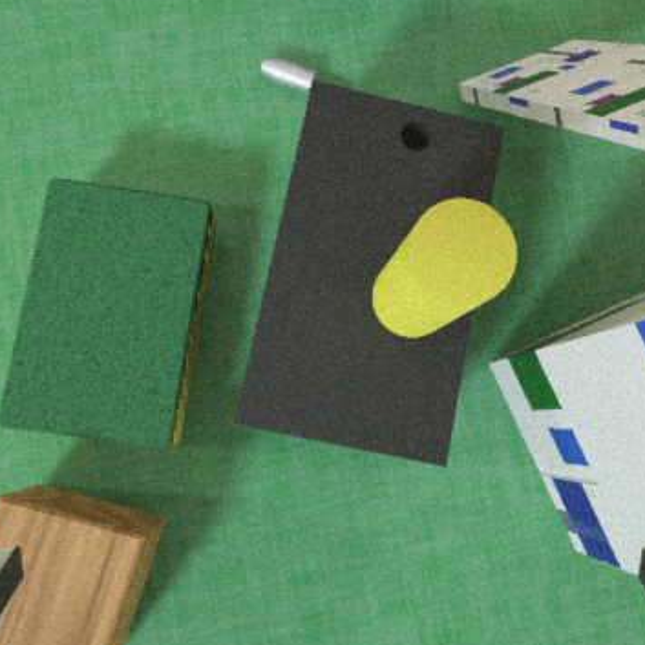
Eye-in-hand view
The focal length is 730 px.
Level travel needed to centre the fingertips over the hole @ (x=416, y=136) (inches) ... 4.5
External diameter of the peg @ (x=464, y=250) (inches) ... 1.0
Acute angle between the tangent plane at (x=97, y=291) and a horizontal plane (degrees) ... 0
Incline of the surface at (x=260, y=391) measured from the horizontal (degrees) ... 0
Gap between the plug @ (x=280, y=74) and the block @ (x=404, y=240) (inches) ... 0.9
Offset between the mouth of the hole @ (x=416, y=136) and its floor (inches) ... 0.3
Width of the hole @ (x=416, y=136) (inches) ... 0.4
